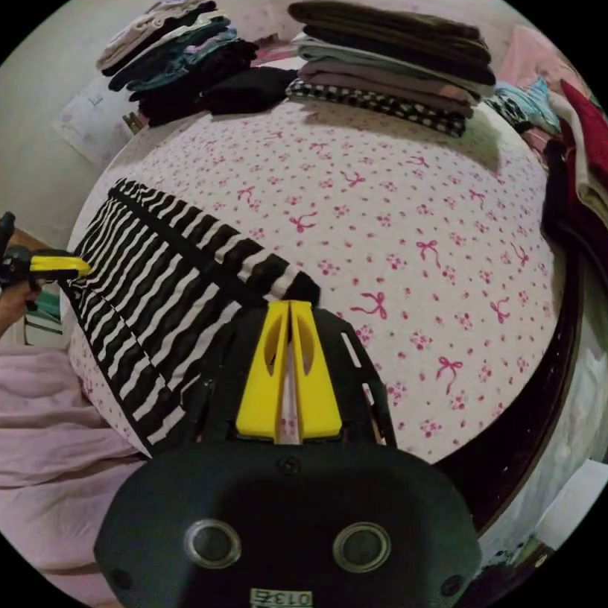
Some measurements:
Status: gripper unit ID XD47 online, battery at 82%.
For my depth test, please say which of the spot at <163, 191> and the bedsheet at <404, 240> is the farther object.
The spot at <163, 191>
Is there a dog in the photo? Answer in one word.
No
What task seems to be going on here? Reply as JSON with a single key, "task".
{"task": "folding clothes"}
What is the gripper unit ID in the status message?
The gripper unit ID is XD47.
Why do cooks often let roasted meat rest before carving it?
Resting helps the meat hold on to its juices, so less runs out when it is cut.
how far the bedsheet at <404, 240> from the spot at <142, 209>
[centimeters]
37.0 cm
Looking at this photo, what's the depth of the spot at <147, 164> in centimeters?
32.5 cm
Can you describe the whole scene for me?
A black gripper with yellow jaws reaches over a surface covered in white fabric with a pink bow and flower print. A black and white striped garment lies on the left, with a second yellow-tipped gripper at its edge. Stacks of folded clothes sit at the back, and more fabric is piled around the sides.
